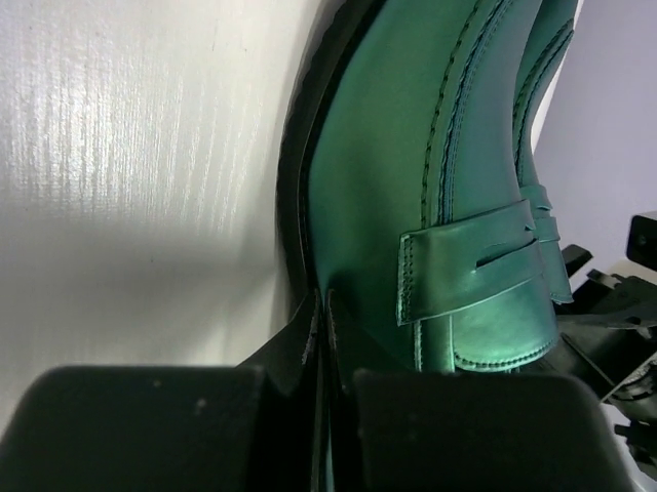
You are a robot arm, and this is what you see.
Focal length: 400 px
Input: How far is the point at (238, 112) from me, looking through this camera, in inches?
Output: 4.6 inches, roughly.
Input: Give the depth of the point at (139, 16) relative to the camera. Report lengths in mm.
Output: The camera is 85 millimeters from the point at (139, 16).
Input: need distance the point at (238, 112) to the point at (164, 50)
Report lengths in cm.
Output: Close to 2.7 centimeters.
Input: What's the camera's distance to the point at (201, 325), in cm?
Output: Depth: 13.2 centimeters.
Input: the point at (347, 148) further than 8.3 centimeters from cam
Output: Yes.
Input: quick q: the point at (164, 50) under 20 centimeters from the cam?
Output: Yes.
